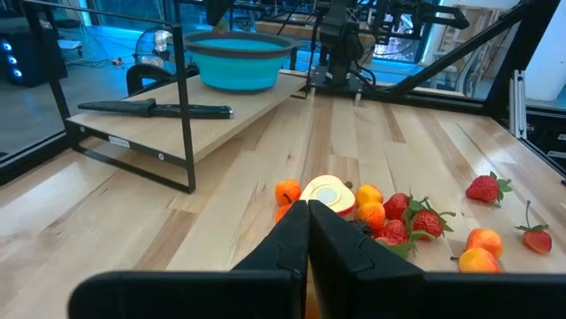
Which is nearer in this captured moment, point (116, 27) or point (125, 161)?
point (125, 161)

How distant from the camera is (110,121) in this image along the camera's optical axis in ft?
1.256

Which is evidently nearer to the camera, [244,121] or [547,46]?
[244,121]

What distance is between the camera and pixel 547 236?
30.2 centimetres

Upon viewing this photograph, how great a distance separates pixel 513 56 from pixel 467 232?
19.80 inches

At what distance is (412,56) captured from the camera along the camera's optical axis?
10.709ft

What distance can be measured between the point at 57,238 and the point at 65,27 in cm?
452.5

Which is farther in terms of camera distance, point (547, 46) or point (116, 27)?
point (116, 27)

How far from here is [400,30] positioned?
6.626 feet

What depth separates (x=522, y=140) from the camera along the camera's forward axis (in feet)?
1.831

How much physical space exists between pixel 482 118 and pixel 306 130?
0.437 meters

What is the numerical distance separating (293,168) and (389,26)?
1969 millimetres

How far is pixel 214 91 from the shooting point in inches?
19.90

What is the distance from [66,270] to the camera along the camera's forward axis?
0.793ft

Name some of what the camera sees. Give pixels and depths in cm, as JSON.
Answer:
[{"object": "raised wooden board", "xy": [240, 110], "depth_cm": 44.8}]

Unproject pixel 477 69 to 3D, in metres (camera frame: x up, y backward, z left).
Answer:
(0.677, -2.065, -1.395)

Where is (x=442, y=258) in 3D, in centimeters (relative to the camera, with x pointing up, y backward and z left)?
(-9.6, -28.7, -15.9)

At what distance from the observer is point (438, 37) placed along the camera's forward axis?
3.106 m
